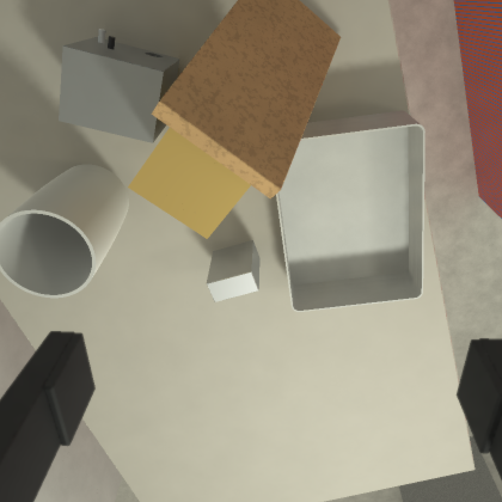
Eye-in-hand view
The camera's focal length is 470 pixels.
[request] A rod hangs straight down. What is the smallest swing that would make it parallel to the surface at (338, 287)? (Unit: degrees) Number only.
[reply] 0
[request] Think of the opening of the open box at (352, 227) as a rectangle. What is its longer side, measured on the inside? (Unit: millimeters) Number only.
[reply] 199
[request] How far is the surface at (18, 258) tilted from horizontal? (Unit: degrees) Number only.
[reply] 90
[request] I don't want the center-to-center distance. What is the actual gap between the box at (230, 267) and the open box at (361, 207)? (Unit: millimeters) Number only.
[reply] 32
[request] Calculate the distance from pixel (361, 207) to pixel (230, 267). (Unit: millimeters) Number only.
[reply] 165
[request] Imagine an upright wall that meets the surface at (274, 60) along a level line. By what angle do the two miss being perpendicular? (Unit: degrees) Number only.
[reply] 62
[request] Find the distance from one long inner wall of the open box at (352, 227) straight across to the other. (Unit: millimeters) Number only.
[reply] 146
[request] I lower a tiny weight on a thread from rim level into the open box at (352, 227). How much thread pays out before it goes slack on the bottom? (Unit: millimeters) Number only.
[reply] 53
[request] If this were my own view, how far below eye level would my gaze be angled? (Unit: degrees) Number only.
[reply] 60
